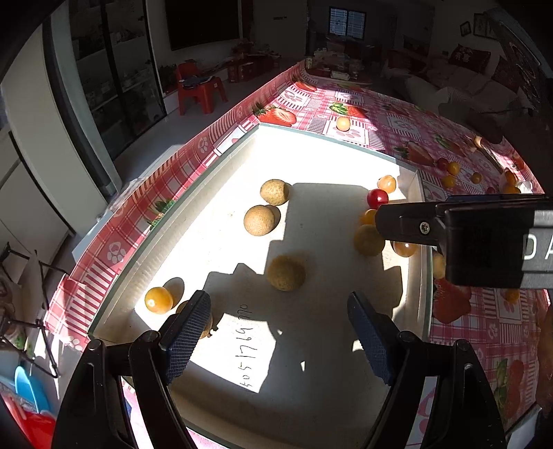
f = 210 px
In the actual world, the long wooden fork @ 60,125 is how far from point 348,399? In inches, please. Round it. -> Not in frame.
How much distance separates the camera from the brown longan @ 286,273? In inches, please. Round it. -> 5
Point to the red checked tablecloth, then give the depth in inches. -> 166,180, 7 in
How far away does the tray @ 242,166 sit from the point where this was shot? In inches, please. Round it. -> 9
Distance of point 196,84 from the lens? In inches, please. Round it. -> 57
